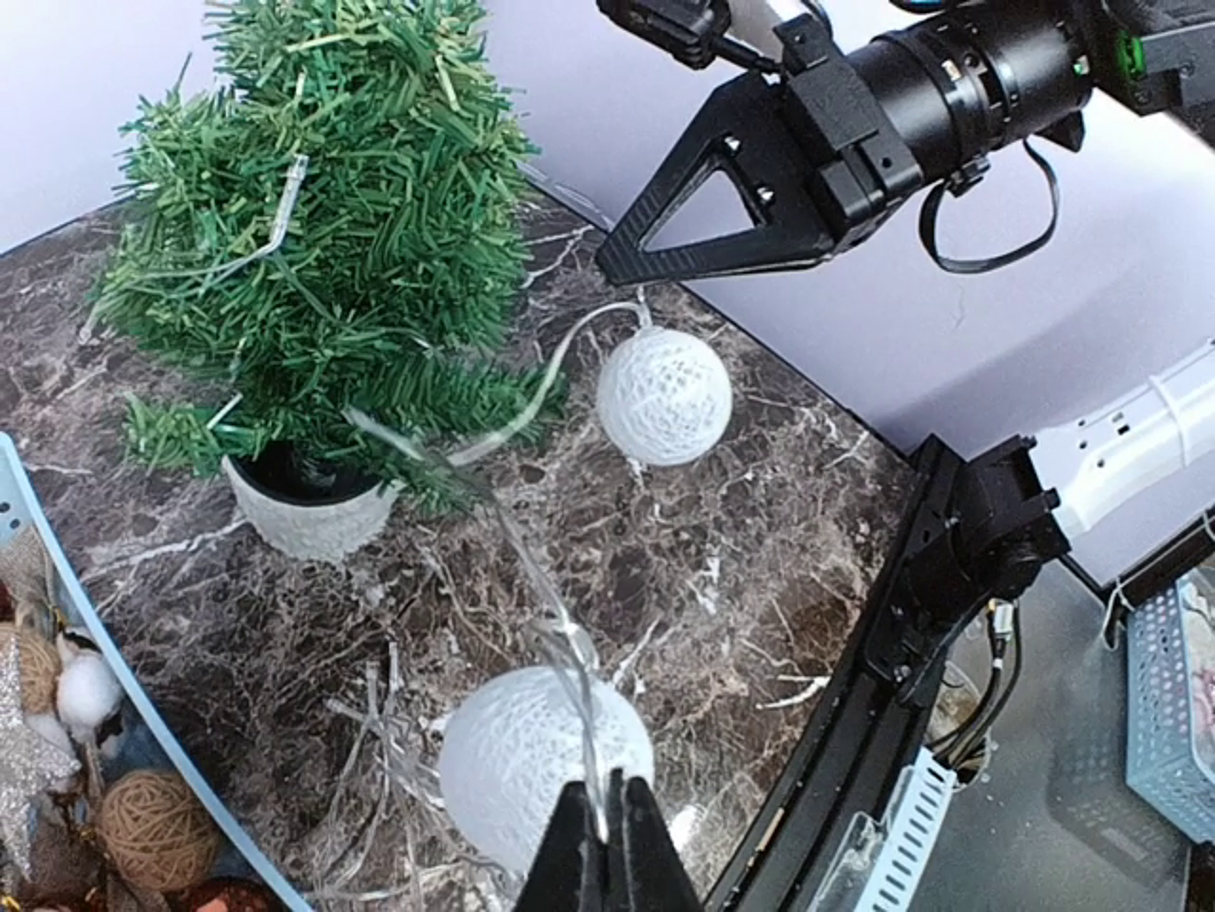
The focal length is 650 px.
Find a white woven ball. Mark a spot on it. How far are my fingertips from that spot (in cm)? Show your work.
Where the fingertips would meet: at (606, 804), depth ~ 9.2 cm
White woven ball: at (665, 403), depth ~ 23.7 cm
Forward = object depth - fingertip depth = 23.7 - 9.2 = 14.5 cm
Right of the fingertips ~ 2.5 cm
Down from the fingertips ~ -7.4 cm
Straight-line distance = sqrt(forward**2 + right**2 + down**2) = sqrt(14.5**2 + 2.5**2 + (-7.4)**2) = 16.5 cm
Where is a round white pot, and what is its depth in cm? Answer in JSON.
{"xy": [306, 531], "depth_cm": 31.0}
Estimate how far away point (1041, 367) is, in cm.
51.5
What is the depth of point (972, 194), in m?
0.475
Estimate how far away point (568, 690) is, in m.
0.135
